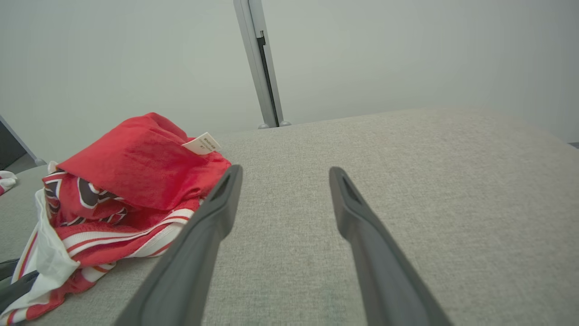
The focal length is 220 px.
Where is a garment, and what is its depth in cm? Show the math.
Pixel: (121, 194)
Opposite edges: (67, 159), (123, 257)
Span in the image = sqrt((123 - 67)^2 + (257 - 159)^2) = 113 px
Physical span: about 9.4 cm
Depth = focal length * physical span / span in the image = 220 * 9.4 / 113 = 18.3 cm
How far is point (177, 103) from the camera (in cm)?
68.3
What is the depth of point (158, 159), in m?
0.21
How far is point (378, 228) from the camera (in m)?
0.07
